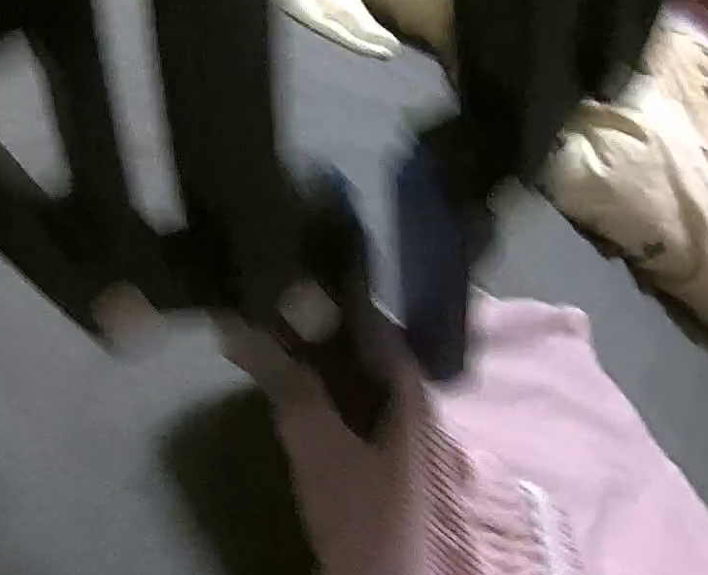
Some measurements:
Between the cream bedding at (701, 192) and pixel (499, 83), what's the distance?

63 cm

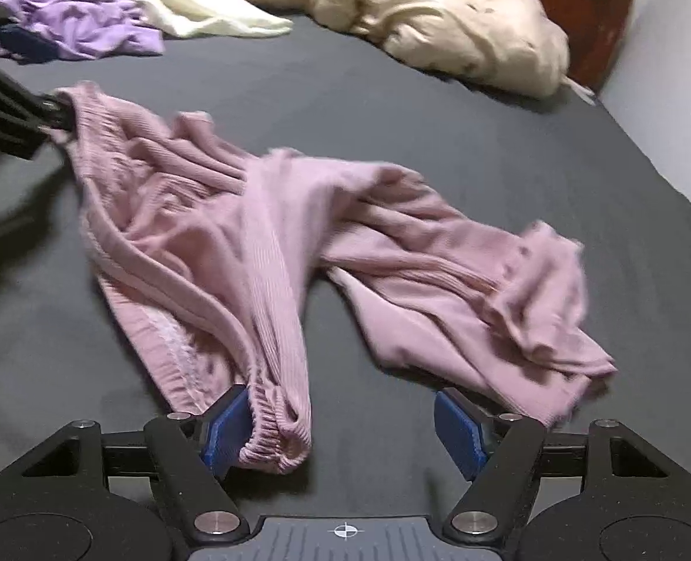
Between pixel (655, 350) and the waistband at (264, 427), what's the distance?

35 cm

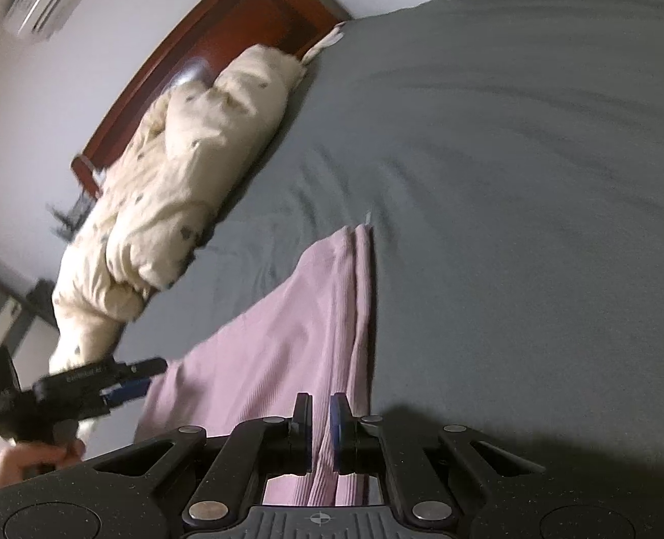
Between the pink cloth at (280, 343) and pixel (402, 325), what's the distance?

9 cm

